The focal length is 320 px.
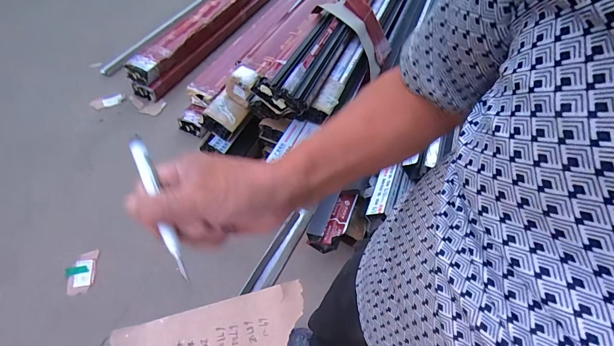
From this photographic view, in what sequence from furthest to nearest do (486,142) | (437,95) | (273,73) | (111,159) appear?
1. (111,159)
2. (273,73)
3. (437,95)
4. (486,142)

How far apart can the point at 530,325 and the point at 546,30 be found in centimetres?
17.5

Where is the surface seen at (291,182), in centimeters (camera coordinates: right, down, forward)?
(-1.3, 0.8, 28.0)

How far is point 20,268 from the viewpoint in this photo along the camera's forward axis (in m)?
1.09

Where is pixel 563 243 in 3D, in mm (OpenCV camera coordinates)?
(137, 38, 171)

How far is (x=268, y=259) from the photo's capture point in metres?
0.46

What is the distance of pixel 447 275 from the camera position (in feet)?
0.80

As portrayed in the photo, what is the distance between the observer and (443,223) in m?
0.27

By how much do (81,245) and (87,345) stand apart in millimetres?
364

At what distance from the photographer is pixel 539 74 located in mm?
174

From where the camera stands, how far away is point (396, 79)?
0.35m

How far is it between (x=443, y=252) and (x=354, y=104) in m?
0.17

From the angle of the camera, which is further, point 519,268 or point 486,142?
point 486,142

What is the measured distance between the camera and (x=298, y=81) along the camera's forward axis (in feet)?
3.61

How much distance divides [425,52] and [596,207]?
20.6 cm

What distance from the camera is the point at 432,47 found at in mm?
304

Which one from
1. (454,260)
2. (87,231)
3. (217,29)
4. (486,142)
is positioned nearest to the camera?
(486,142)

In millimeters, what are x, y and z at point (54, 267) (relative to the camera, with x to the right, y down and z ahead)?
(-889, 334, 1124)

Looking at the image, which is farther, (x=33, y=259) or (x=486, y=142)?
(x=33, y=259)

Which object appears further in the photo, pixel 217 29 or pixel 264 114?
pixel 217 29

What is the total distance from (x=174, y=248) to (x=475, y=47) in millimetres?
289

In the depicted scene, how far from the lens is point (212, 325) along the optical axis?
398 mm

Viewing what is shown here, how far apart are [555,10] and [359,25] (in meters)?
1.46
